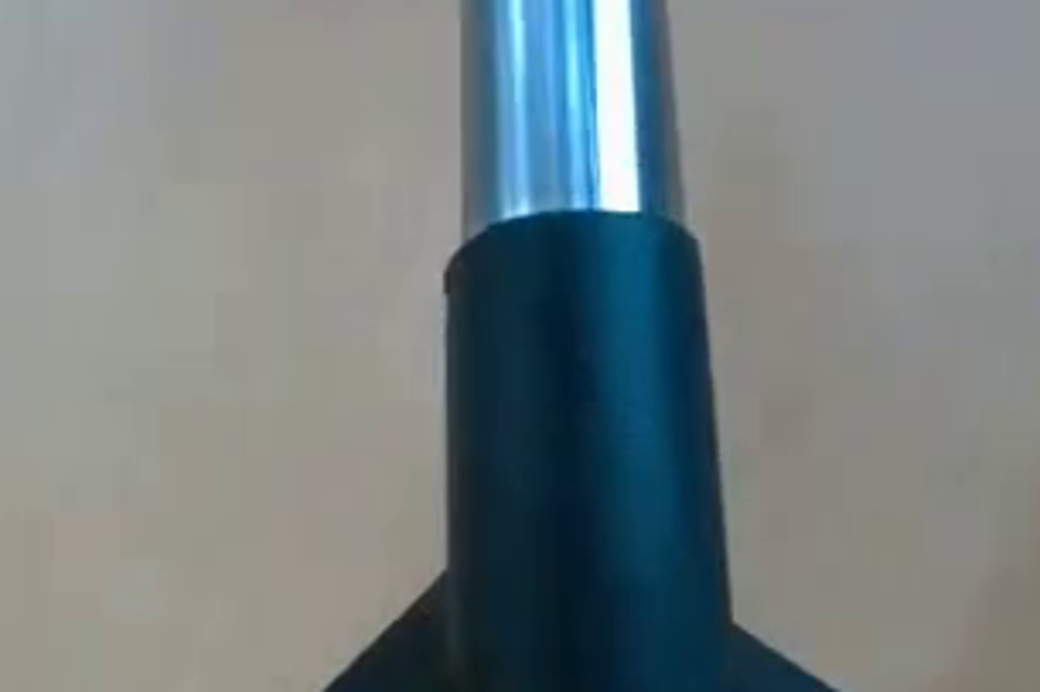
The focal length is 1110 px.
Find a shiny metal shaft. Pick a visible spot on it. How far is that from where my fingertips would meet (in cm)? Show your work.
Where the fingertips would meet: at (545, 620), depth: about 11.0 cm
Shiny metal shaft: at (560, 8), depth: about 8.4 cm
Forward = object depth - fingertip depth = 8.4 - 11.0 = -2.6 cm
Right of the fingertips: about -0.1 cm
Down from the fingertips: about -5.1 cm
Distance = sqrt(forward^2 + right^2 + down^2) = sqrt((-2.6)^2 + (-0.1)^2 + (-5.1)^2) = 5.7 cm
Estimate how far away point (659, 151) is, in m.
0.082
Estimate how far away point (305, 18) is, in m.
0.167
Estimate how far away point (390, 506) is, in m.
0.171
